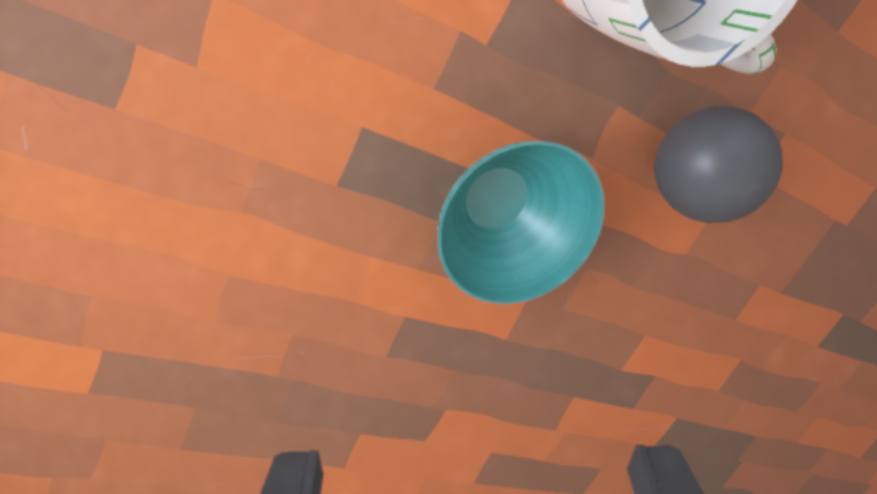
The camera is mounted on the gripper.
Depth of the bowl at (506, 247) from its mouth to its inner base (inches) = 1.3
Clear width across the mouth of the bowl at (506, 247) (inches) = 3.0
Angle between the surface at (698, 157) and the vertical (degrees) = 27
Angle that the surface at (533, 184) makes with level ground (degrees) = 47
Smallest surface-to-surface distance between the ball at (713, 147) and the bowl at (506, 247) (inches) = 1.5
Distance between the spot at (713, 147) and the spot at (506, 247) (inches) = 4.1
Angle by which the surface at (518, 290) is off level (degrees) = 68
